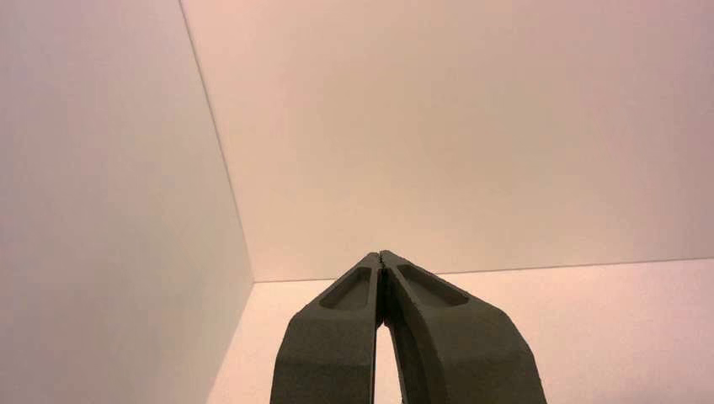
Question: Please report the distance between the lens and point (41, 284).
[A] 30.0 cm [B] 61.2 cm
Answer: [A] 30.0 cm

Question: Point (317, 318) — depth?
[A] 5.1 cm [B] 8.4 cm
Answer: [B] 8.4 cm

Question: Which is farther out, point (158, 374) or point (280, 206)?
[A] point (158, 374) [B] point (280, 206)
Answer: [B] point (280, 206)

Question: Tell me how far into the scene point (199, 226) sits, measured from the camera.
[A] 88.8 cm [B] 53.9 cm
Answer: [B] 53.9 cm

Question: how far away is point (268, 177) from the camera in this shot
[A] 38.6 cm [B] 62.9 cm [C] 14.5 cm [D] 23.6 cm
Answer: [B] 62.9 cm

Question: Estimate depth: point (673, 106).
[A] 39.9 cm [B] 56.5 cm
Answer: [B] 56.5 cm

